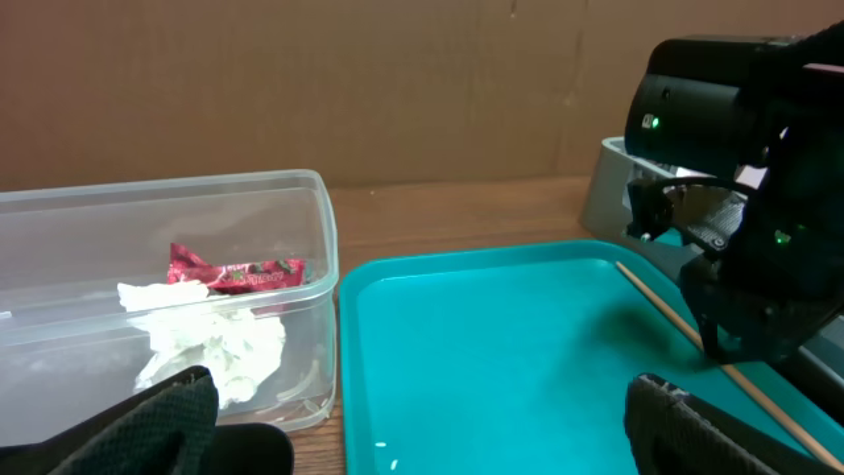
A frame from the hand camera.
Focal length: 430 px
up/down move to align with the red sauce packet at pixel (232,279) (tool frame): down 10.7cm
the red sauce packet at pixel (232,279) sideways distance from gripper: left 15.2cm
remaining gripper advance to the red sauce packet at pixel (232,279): 22.2cm
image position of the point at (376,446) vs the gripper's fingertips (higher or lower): lower
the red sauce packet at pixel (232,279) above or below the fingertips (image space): above
